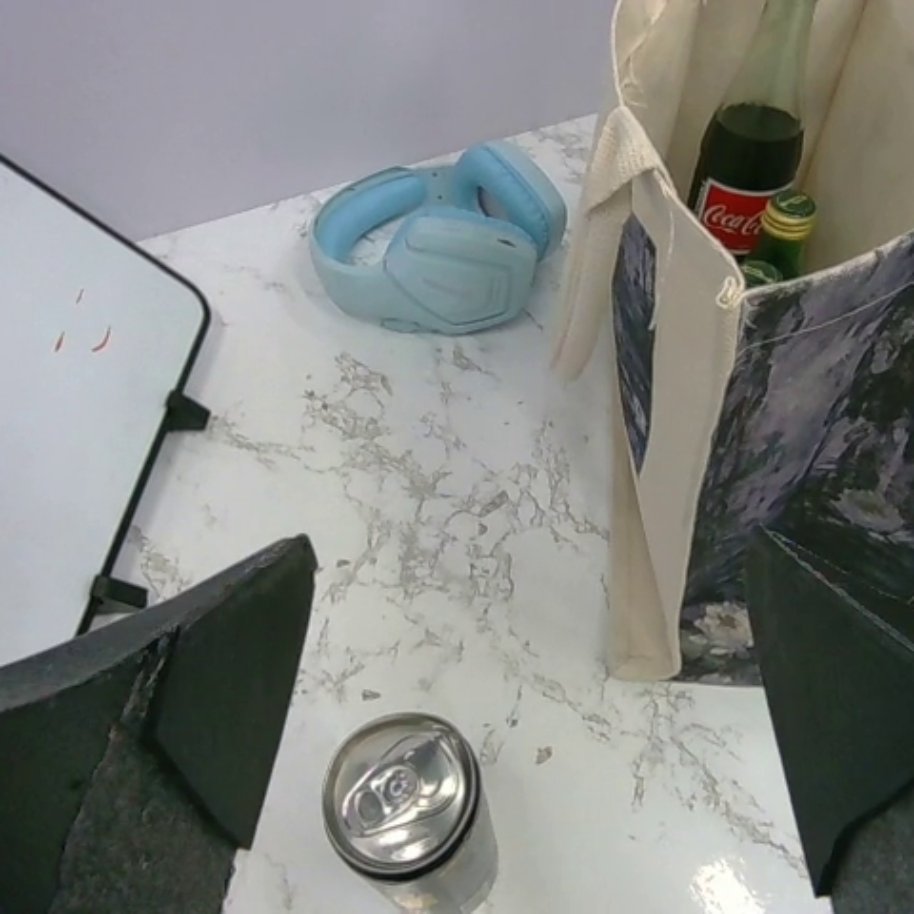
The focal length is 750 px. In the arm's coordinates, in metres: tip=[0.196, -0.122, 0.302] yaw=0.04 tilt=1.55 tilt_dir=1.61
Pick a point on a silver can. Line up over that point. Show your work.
Silver can: at (402, 804)
Spot straight below the gripper: (518, 857)
Offset right in the image ≈ -0.040 m
Offset up in the image ≈ -0.010 m (measured in the arm's xy plane; from this camera angle, the point appears above the landing spot)
Image right, in the arm's axes = (cos(yaw), sin(yaw)) = (cos(0.04), sin(0.04)) = (0.999, 0.040)
Image up, in the arm's axes = (-sin(yaw), cos(yaw)) = (-0.040, 0.999)
Move = offset right × image right + offset up × image up = -0.040 × (0.999, 0.040) + (-0.010) × (-0.040, 0.999) = (-0.040, -0.012) m
Target = tip + move = (0.196, -0.122) + (-0.040, -0.012) = (0.156, -0.134) m
Distance to move = √((-0.040)² + (-0.012)²) = 0.042 m
Lined up before moving (within 0.02 m)? 0.042 ≥ 0.02, so no
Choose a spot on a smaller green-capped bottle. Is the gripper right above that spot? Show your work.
Smaller green-capped bottle: at (787, 219)
Spot straight below the gripper: (518, 857)
Offset right in the image ≈ 0.143 m
Offset up in the image ≈ 0.273 m
Image right, in the arm's axes = (cos(yaw), sin(yaw)) = (cos(0.04), sin(0.04)) = (0.999, 0.040)
Image up, in the arm's axes = (-sin(yaw), cos(yaw)) = (-0.040, 0.999)
Move = offset right × image right + offset up × image up = 0.143 × (0.999, 0.040) + 0.273 × (-0.040, 0.999) = (0.132, 0.278) m
Target = tip + move = (0.196, -0.122) + (0.132, 0.278) = (0.328, 0.156) m
Distance to move = √(0.132² + 0.278²) = 0.308 m
Lined up (within 0.02 m)? 0.308 ≥ 0.02, so no
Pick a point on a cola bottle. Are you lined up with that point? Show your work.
Cola bottle: at (755, 134)
Spot straight below the gripper: (518, 857)
Offset right in the image ≈ 0.132 m
Offset up in the image ≈ 0.330 m
Image right, in the arm's axes = (cos(yaw), sin(yaw)) = (cos(0.04), sin(0.04)) = (0.999, 0.040)
Image up, in the arm's axes = (-sin(yaw), cos(yaw)) = (-0.040, 0.999)
Move = offset right × image right + offset up × image up = 0.132 × (0.999, 0.040) + 0.330 × (-0.040, 0.999) = (0.119, 0.335) m
Target = tip + move = (0.196, -0.122) + (0.119, 0.335) = (0.315, 0.213) m
Distance to move = √(0.119² + 0.335²) = 0.356 m
Lined up (within 0.02 m)? 0.356 ≥ 0.02, so no
